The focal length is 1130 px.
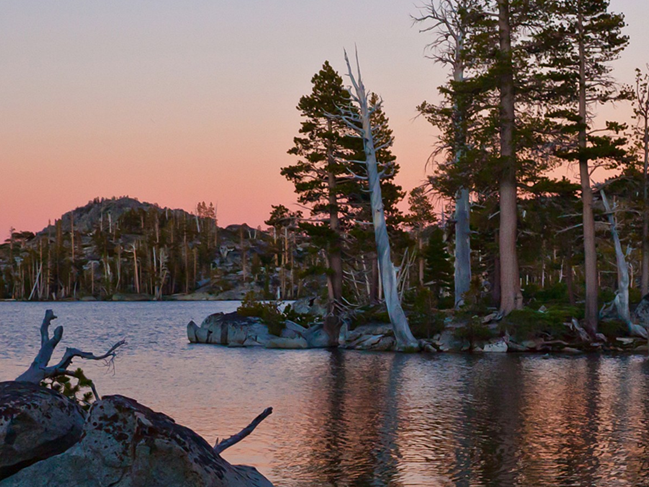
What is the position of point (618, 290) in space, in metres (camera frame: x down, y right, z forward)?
(2.41, 15.26, 57.73)

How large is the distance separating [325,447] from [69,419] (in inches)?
357

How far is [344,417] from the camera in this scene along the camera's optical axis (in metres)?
28.1

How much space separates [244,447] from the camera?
22.6 m

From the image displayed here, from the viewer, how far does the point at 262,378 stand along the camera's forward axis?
4113cm

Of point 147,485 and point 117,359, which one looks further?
point 117,359

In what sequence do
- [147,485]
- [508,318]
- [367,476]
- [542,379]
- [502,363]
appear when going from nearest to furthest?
[147,485] → [367,476] → [542,379] → [502,363] → [508,318]

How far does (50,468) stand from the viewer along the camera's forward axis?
13075mm

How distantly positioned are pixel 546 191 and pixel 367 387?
24.0 metres

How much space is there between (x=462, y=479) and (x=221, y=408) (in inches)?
483

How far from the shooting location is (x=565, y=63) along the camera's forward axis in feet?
181

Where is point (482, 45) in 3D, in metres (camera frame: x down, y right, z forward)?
(-9.56, 7.68, 54.83)

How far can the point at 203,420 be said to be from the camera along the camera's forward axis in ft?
87.9

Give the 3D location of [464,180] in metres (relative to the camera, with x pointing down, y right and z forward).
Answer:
(-3.09, 6.96, 55.84)

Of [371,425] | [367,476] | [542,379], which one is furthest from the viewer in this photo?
[542,379]

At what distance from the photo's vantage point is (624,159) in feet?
182

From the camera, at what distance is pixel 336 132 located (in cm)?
6685

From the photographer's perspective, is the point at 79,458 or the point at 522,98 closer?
the point at 79,458

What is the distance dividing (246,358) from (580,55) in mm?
21956

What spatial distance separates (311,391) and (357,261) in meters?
41.9

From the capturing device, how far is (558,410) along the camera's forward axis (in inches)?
1130

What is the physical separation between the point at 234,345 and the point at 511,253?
18346mm
